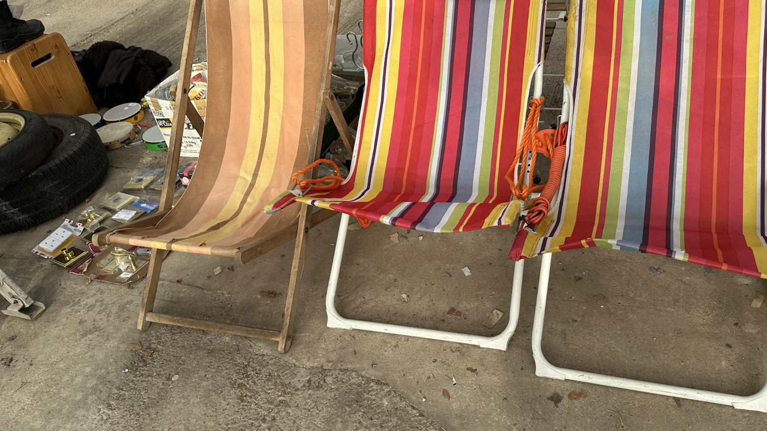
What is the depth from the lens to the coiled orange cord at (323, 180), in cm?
225.0
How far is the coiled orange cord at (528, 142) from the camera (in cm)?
216.4
